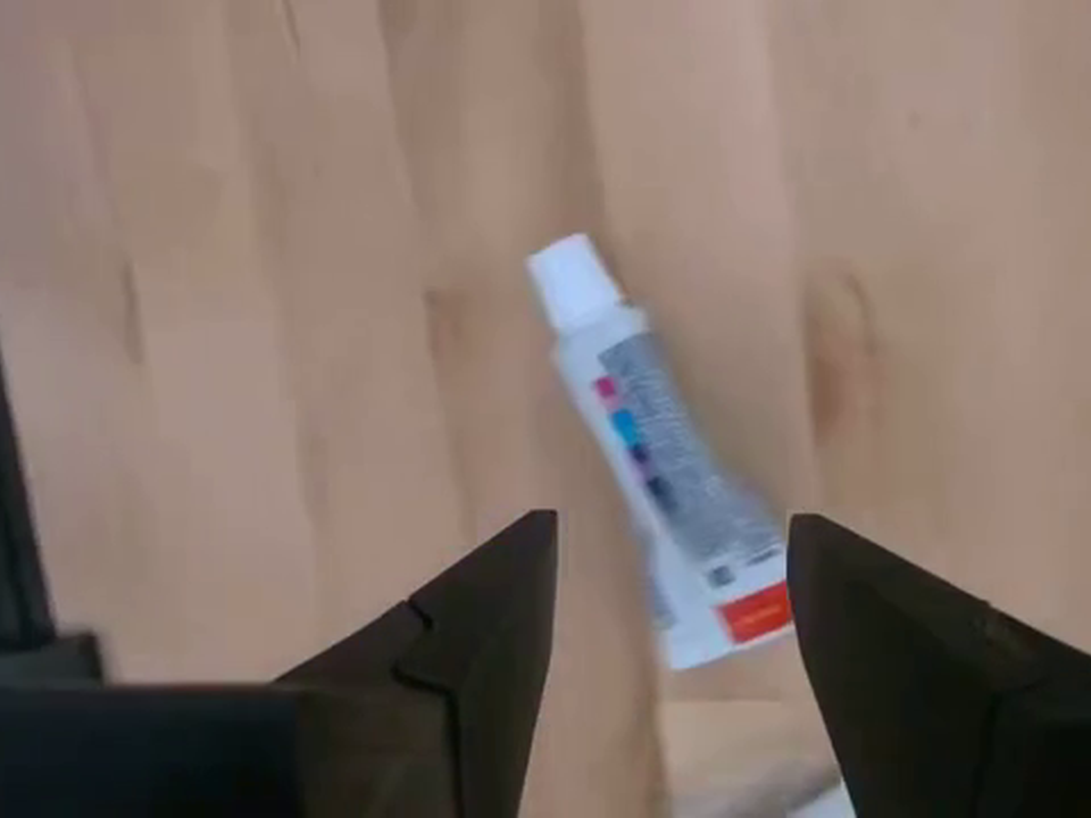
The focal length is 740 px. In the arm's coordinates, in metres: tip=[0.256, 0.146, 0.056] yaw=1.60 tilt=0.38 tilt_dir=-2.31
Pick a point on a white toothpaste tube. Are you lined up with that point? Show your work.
White toothpaste tube: at (658, 482)
Where the gripper would land: (744, 463)
Error right in the image: about -0.017 m
Error up in the image: about -0.003 m
Image right, in the arm's axes = (cos(yaw), sin(yaw)) = (cos(1.60), sin(1.60)) = (-0.029, 1.000)
Image up, in the arm's axes = (-sin(yaw), cos(yaw)) = (-1.000, -0.029)
Move = error right * image right + error up * image up = -0.017 * (-0.029, 1.000) + (-0.003) * (-1.000, -0.029) = (0.003, -0.017) m
Goal = tip + move = (0.256, 0.146) + (0.003, -0.017) = (0.259, 0.129) m
Distance to move = sqrt(0.003^2 + (-0.017)^2) = 0.017 m
Lined up (within 0.02 m)? 0.017 < 0.02, so yes
